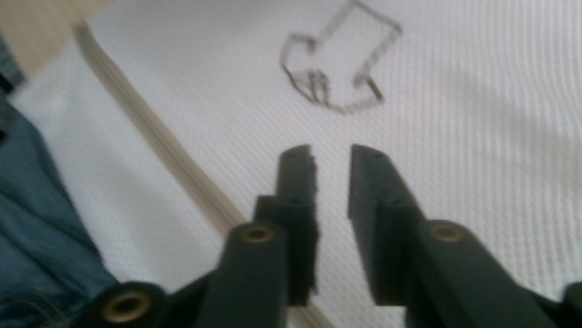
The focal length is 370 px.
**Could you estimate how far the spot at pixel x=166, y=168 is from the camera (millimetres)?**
approx. 206 mm

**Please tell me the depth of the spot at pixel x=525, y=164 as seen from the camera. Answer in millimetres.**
approx. 166 mm

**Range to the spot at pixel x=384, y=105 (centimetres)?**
approx. 18.9 cm

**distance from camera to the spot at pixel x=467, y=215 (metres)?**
approx. 0.167 m

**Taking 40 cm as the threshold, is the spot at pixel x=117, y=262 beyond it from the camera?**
nope

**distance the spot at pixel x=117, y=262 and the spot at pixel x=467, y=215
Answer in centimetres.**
approx. 18.1 cm

